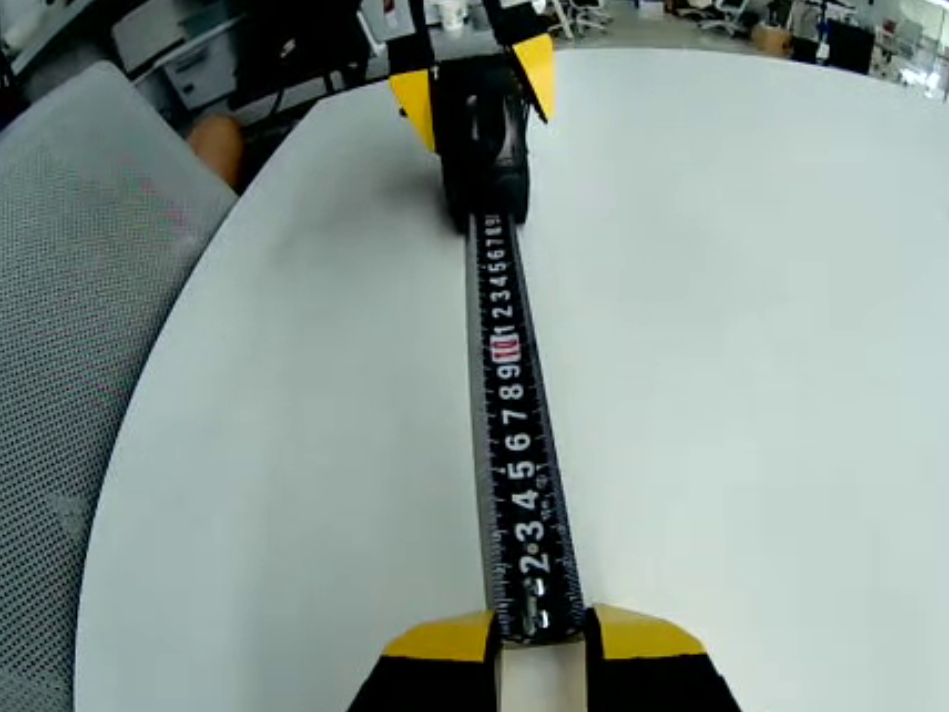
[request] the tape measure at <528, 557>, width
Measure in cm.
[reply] My estimate is 2.3 cm.
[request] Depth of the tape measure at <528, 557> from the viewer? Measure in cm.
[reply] I'd say 11.9 cm.
